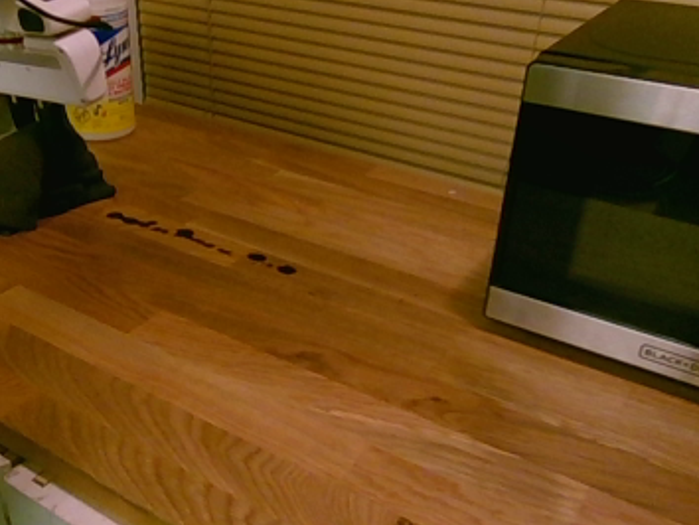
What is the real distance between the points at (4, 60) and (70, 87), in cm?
9.2
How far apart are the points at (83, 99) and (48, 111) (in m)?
0.070
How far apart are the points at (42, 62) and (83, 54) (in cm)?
5.5
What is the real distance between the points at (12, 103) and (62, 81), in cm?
10.1
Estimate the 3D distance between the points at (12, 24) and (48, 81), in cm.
6.8
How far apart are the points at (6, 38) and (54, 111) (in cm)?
9.2
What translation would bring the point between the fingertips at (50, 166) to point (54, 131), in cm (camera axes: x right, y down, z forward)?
1.6, -3.3, -4.5
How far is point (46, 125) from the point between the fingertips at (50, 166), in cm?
6.5
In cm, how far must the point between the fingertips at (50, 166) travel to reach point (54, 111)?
8.0
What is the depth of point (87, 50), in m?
0.799
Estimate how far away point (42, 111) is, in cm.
86.7
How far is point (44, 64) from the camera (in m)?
0.820
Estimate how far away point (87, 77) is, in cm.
80.3
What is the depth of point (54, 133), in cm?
88.4
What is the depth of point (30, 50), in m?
0.820
